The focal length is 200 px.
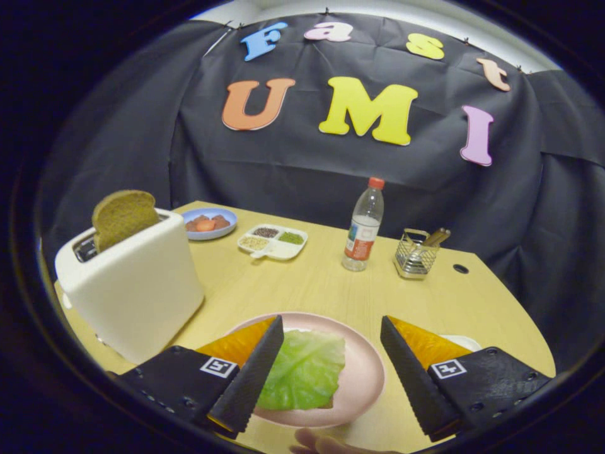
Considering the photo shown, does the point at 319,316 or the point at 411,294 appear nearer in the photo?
the point at 319,316

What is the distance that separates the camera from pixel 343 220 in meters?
0.794

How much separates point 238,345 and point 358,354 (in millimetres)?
197

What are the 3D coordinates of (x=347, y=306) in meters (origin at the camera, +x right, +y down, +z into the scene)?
(0.076, 0.164, 0.334)

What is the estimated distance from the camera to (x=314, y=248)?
0.550 m

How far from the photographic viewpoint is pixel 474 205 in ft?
2.029

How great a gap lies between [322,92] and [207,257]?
786mm

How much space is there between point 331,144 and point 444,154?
1.483ft

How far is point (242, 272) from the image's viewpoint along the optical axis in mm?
410

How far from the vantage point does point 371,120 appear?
2.114 feet

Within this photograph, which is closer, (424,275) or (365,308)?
(365,308)

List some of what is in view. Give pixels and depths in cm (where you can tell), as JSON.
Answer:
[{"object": "wire holder", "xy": [416, 255]}, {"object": "brown slice", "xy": [123, 217]}, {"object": "white toaster", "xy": [134, 290]}, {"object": "wooden table", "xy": [322, 283], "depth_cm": 40.0}, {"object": "divided white tray", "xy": [273, 241], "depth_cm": 52.8}, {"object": "pale green leaf", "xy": [305, 370]}]

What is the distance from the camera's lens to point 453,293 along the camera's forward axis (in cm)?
35.5

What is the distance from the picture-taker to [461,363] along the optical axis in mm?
47

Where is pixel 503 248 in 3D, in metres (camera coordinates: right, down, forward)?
(0.902, 0.109, 0.571)

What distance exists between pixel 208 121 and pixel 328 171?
2.095 feet

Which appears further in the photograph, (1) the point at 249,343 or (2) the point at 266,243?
(2) the point at 266,243

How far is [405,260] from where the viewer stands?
42.0cm
